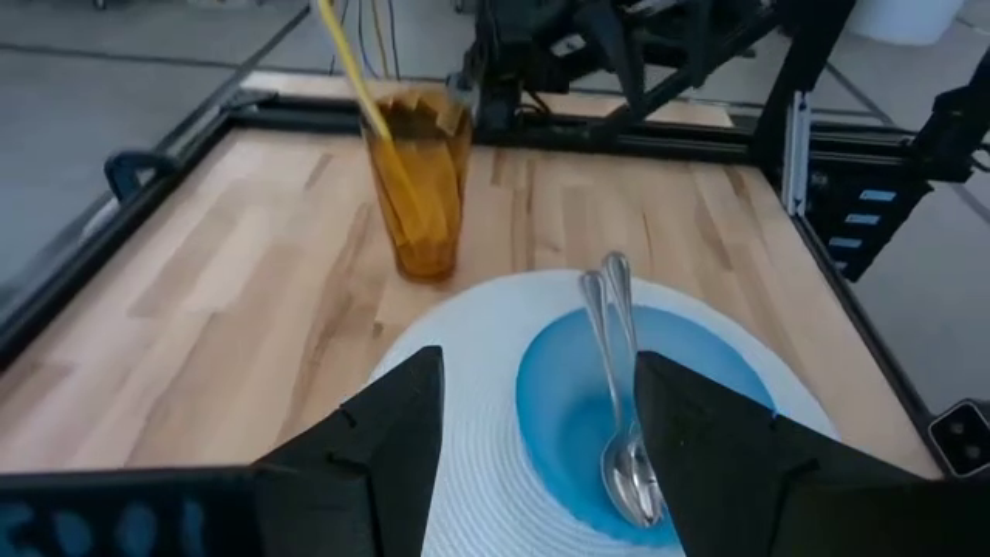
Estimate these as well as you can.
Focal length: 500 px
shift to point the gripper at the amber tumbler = 7.7 centimetres left, then 1.1 centimetres up
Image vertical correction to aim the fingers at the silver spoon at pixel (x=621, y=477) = down
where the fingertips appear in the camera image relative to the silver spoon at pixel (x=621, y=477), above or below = above
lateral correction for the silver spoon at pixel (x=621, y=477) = right
